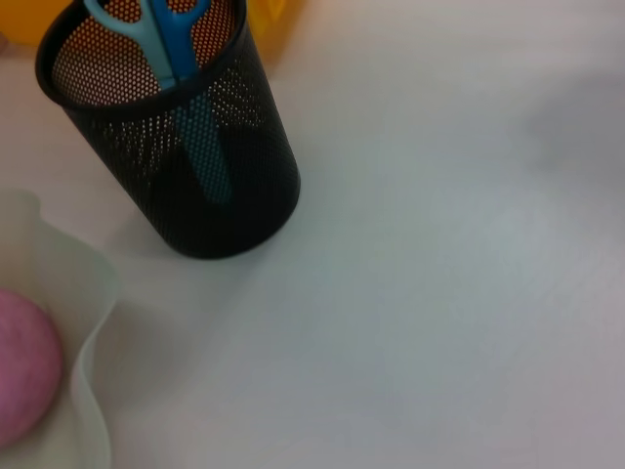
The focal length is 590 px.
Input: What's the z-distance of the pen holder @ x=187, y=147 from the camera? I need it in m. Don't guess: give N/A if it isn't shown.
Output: 0.227 meters
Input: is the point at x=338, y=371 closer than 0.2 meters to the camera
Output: No
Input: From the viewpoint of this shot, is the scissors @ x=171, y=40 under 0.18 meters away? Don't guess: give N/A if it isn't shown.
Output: No
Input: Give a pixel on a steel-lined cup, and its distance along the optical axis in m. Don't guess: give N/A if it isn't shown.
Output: N/A
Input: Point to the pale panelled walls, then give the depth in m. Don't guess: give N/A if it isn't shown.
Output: N/A
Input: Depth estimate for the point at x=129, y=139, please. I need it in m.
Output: 0.218 meters
